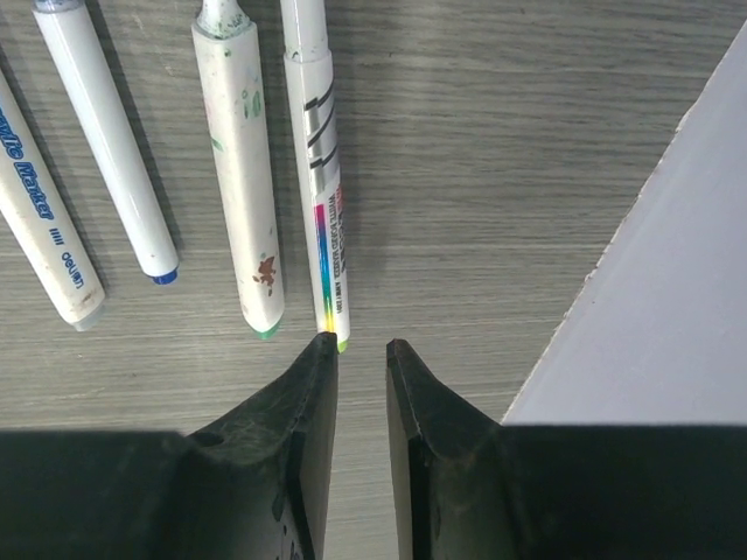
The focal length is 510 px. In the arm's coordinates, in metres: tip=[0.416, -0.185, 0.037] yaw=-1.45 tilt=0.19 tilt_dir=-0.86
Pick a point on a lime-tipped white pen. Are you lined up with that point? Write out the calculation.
Lime-tipped white pen: pixel (225, 37)
Spot straight below the gripper: (352, 310)
Gap right in the picture ≈ -0.024 m
Gap up in the picture ≈ 0.085 m
Picture right, in the arm's axes = (cos(yaw), sin(yaw)) = (cos(-1.45), sin(-1.45)) = (0.121, -0.993)
Picture up, in the arm's axes = (-sin(yaw), cos(yaw)) = (0.993, 0.121)
Move = gap right × picture right + gap up × picture up = -0.024 × (0.121, -0.993) + 0.085 × (0.993, 0.121) = (0.082, 0.034) m
New position = tip + move = (0.416, -0.185) + (0.082, 0.034) = (0.498, -0.151) m
Length of the move = √(0.082² + 0.034²) = 0.089 m
Lined up (within 0.02 m)? 0.089 ≥ 0.02, so no
